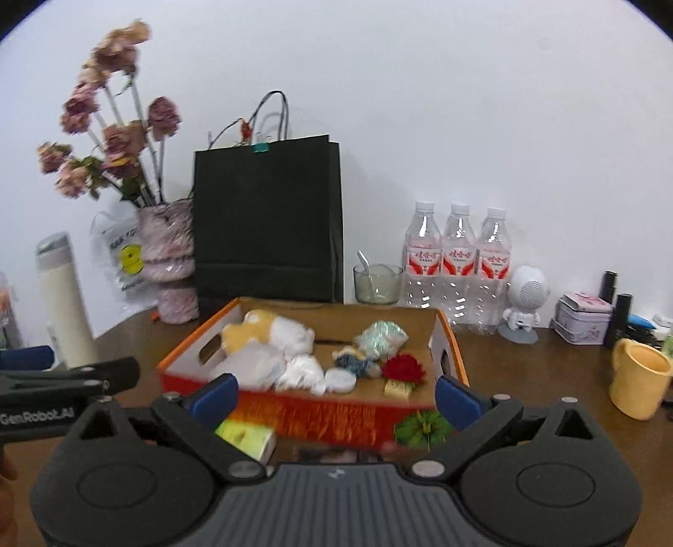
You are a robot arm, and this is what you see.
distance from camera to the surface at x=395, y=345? Looks like 43.7 cm.
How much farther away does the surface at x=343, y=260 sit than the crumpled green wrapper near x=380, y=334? 14.8 cm.
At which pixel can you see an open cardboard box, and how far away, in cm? x=446, y=336, 39.1 cm
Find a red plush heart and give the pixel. I'd need a view that shows the red plush heart, and this one doesn't.
